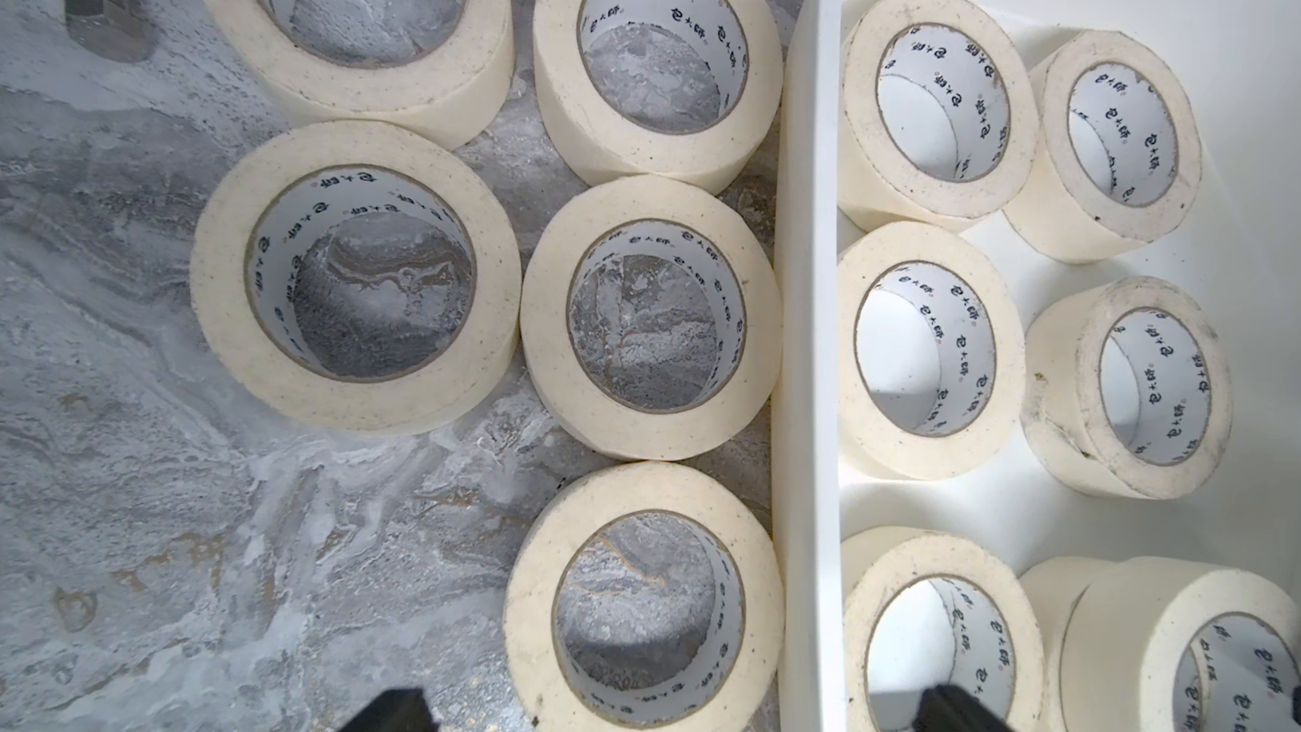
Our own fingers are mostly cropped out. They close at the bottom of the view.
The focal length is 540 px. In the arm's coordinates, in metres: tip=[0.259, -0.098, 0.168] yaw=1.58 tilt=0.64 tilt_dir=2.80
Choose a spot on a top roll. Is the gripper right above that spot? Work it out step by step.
Top roll: at (975, 116)
Spot straight below the gripper: (589, 581)
Gap right in the image ≈ 0.208 m
Gap up in the image ≈ 0.232 m
Image right, in the arm's axes = (cos(yaw), sin(yaw)) = (cos(1.58), sin(1.58)) = (-0.009, 1.000)
Image up, in the arm's axes = (-sin(yaw), cos(yaw)) = (-1.000, -0.009)
Move = gap right * image right + gap up * image up = 0.208 * (-0.009, 1.000) + 0.232 * (-1.000, -0.009) = (-0.234, 0.206) m
Goal = tip + move = (0.259, -0.098) + (-0.234, 0.206) = (0.025, 0.108) m
Distance to move = sqrt((-0.234)^2 + 0.206^2) = 0.312 m
Lined up (within 0.02 m)? 0.312 >= 0.02, so no
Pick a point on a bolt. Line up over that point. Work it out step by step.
Bolt: at (107, 29)
Spot straight below the gripper: (589, 581)
Gap right in the image ≈ -0.193 m
Gap up in the image ≈ 0.208 m
Image right, in the arm's axes = (cos(yaw), sin(yaw)) = (cos(1.58), sin(1.58)) = (-0.009, 1.000)
Image up, in the arm's axes = (-sin(yaw), cos(yaw)) = (-1.000, -0.009)
Move = gap right * image right + gap up * image up = -0.193 * (-0.009, 1.000) + 0.208 * (-1.000, -0.009) = (-0.206, -0.195) m
Goal = tip + move = (0.259, -0.098) + (-0.206, -0.195) = (0.053, -0.293) m
Distance to move = sqrt((-0.206)^2 + (-0.195)^2) = 0.284 m
Lined up already (within 0.02 m)? 0.284 >= 0.02, so no
